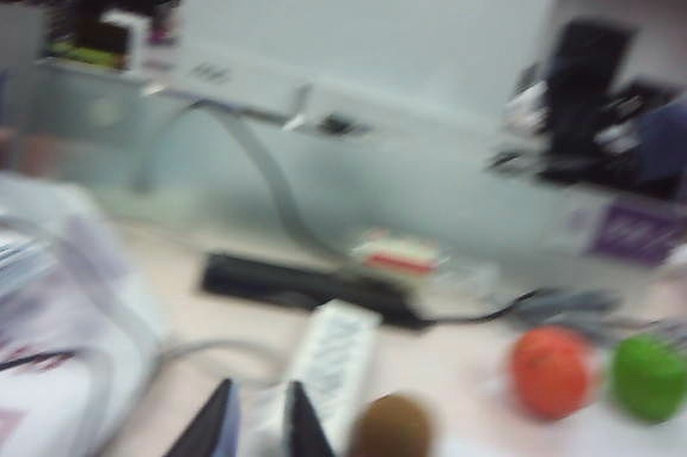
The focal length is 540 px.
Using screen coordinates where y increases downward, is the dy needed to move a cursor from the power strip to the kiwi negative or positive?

positive

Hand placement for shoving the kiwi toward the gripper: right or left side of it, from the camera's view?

right

